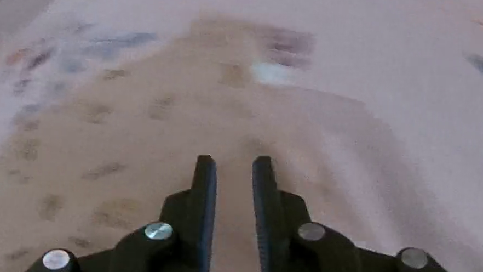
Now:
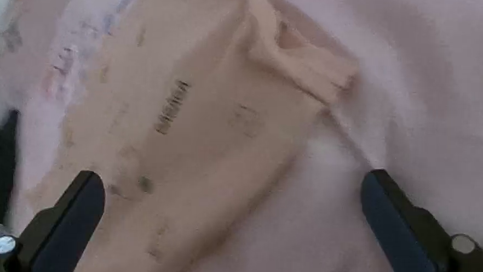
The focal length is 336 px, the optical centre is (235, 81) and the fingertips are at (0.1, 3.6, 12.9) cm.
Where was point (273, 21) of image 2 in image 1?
[310, 174]
